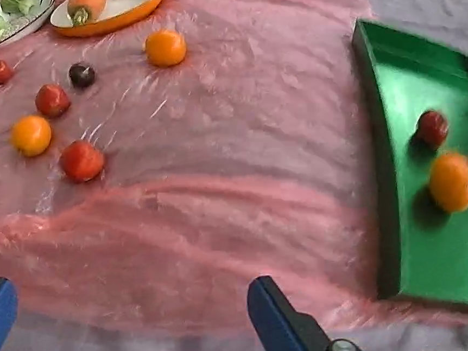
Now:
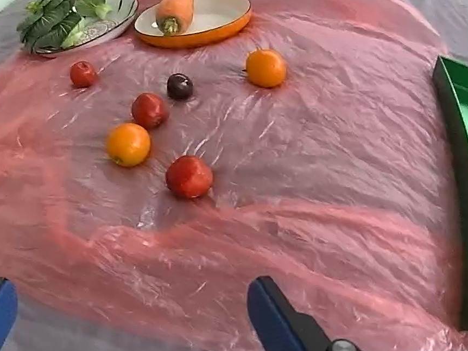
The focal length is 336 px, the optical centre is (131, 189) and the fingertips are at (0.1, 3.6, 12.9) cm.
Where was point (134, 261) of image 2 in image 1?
[27, 245]
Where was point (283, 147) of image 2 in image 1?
[174, 124]
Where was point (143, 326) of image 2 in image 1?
[36, 304]
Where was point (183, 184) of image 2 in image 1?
[73, 170]
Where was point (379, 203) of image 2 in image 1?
[272, 172]
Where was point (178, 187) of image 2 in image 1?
[70, 172]
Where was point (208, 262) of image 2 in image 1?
[91, 241]
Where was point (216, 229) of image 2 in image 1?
[101, 210]
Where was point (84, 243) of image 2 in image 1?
out of view
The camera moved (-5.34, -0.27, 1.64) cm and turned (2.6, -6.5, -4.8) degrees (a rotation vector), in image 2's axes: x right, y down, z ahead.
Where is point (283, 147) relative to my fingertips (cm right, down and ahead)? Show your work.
In image 1: (174, 124)
Lens distortion: too large to triangulate
Estimated depth ~ 24.7 cm
Right of the camera ~ 12.2 cm
Down from the camera ~ -3.4 cm
Offset = (right, down, depth) - fingertips = (12.2, -3.4, 24.7) - (0.1, 3.6, 12.9) = (12.1, -7.0, 11.8) cm
Between the fingers? no
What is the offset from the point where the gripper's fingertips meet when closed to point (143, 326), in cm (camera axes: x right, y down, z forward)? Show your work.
In image 1: (36, 304)
Lens distortion: too large to triangulate
Estimated depth ~ 19.7 cm
Right of the camera ~ 0.7 cm
Down from the camera ~ 8.6 cm
Offset = (right, down, depth) - fingertips = (0.7, 8.6, 19.7) - (0.1, 3.6, 12.9) = (0.6, 5.0, 6.8) cm
Between the fingers? no
